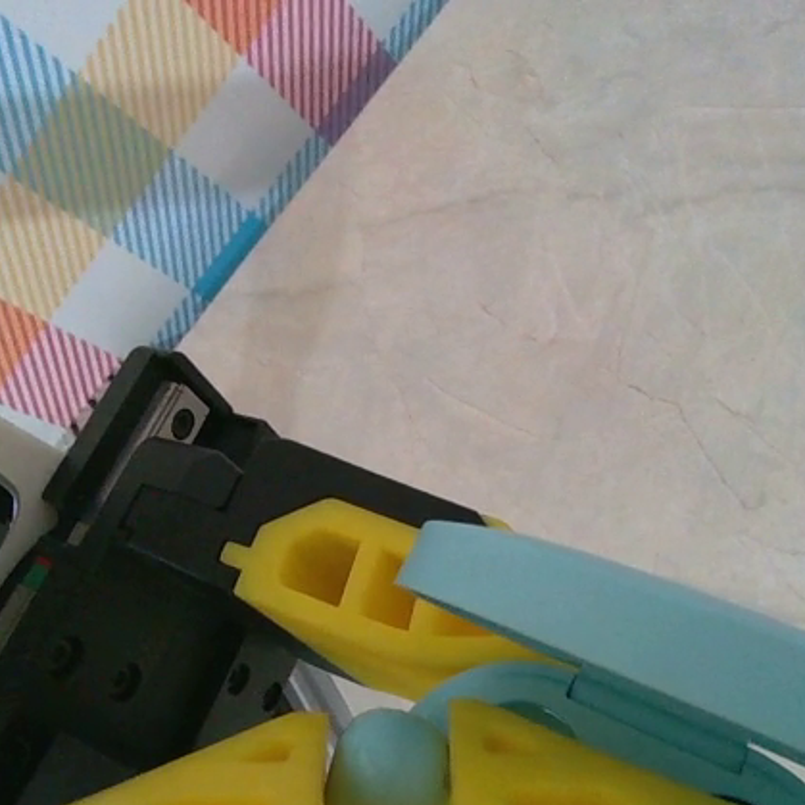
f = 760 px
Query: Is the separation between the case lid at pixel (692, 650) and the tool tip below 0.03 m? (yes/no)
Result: no
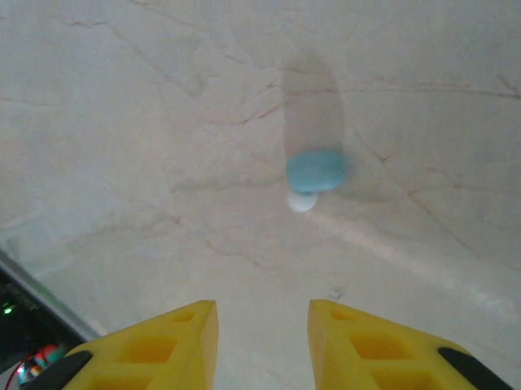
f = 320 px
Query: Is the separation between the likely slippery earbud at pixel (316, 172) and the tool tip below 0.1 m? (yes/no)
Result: yes
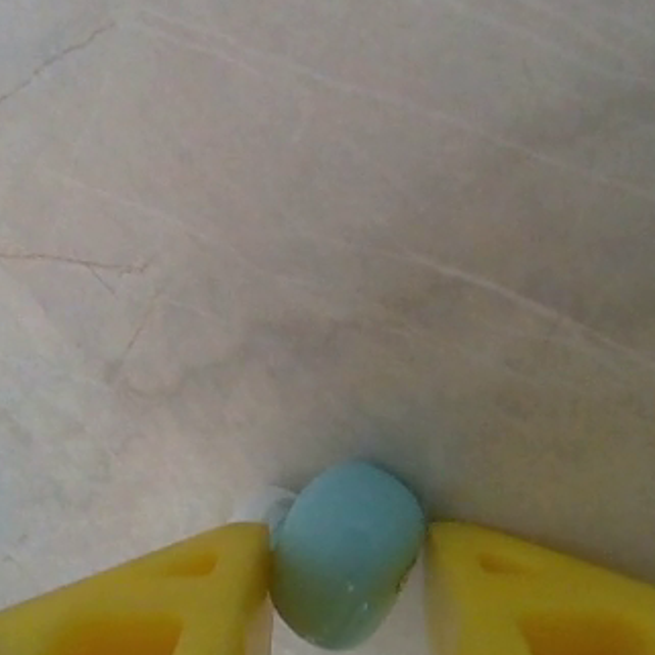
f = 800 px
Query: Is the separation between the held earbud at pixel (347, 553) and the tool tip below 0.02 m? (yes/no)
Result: yes
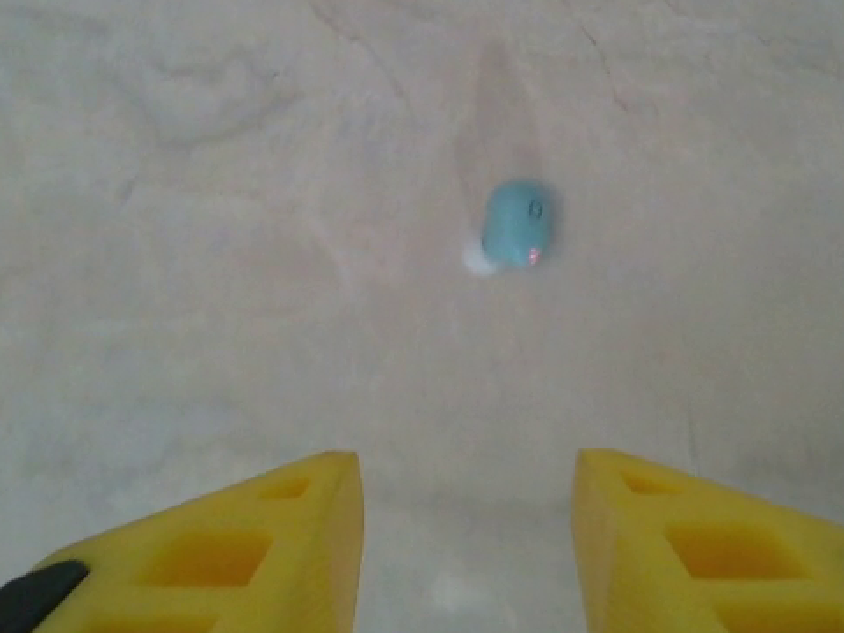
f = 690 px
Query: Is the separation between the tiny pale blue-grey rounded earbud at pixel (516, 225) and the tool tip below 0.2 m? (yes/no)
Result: yes
